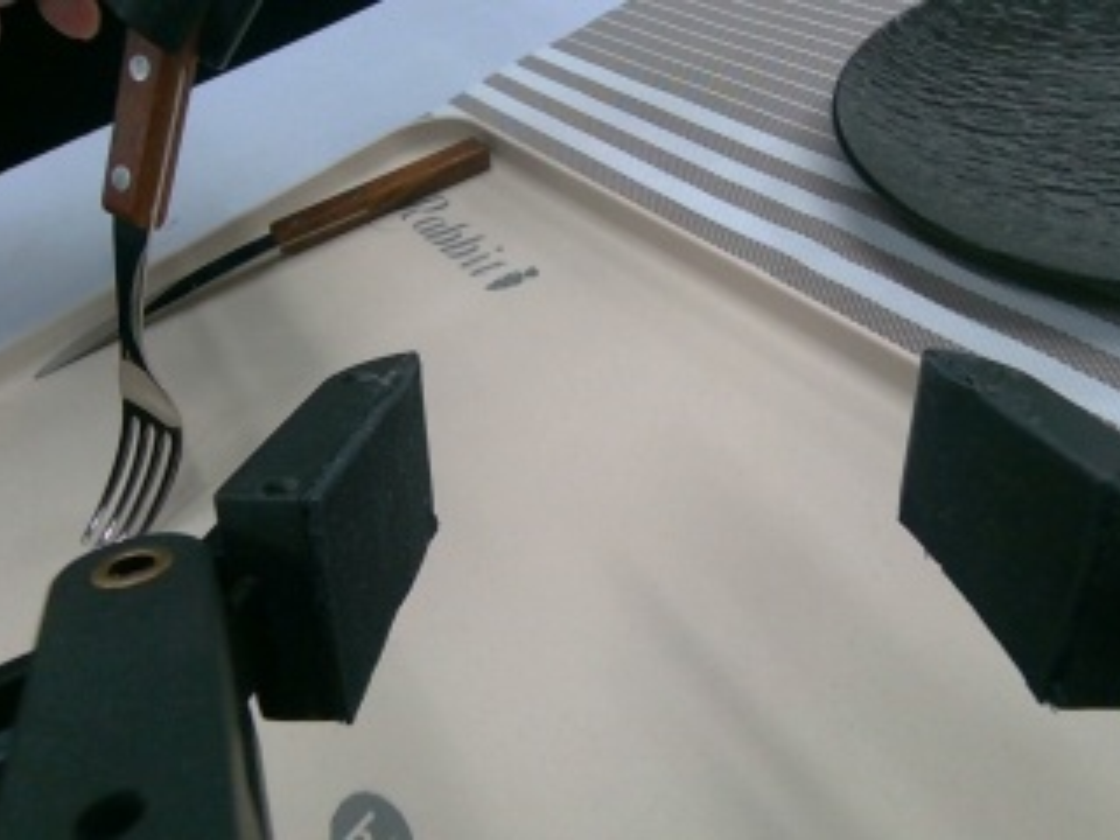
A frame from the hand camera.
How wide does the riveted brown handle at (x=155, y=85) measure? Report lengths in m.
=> 0.015 metres
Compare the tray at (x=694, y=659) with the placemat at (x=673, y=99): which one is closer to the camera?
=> The tray
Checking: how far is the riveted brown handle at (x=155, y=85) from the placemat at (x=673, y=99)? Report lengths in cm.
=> 23.5 centimetres
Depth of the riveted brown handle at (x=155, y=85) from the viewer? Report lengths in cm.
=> 17.7 centimetres
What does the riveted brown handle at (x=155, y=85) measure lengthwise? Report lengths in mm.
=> 41 millimetres
